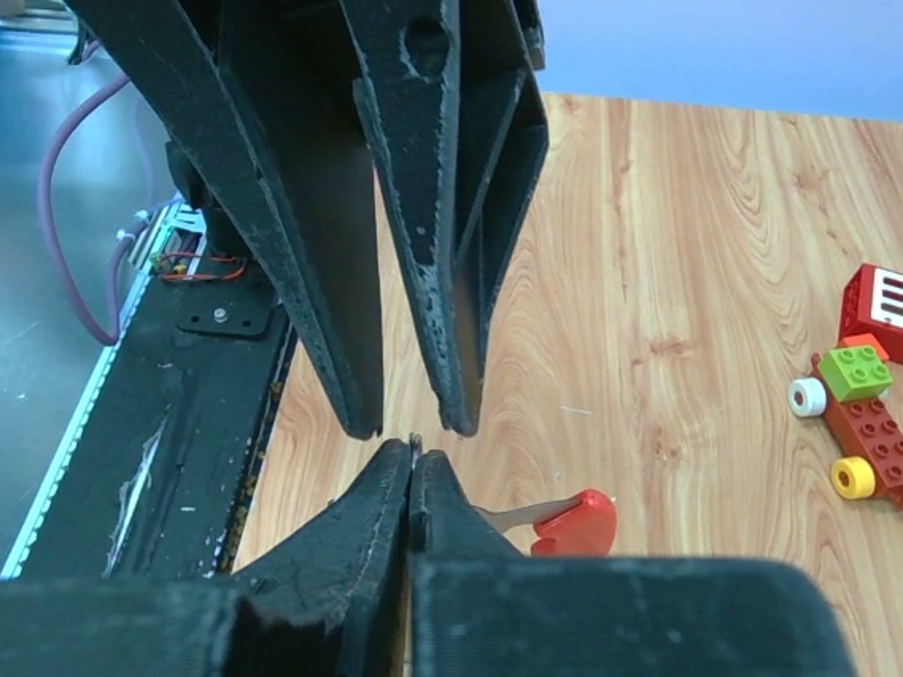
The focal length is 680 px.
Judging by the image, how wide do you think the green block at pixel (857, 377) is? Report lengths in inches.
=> 1.5 in
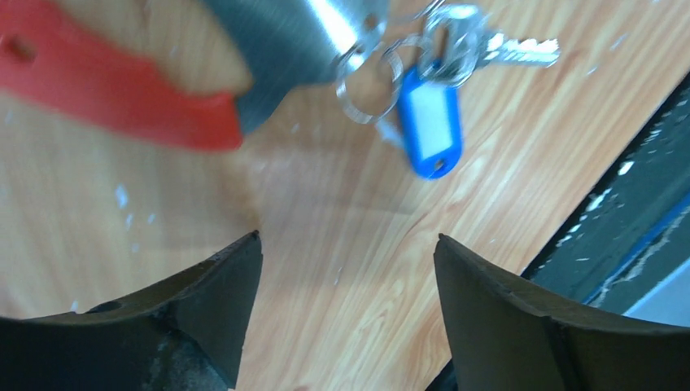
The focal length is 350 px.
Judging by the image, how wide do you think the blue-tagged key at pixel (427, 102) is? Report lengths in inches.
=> 0.9 in
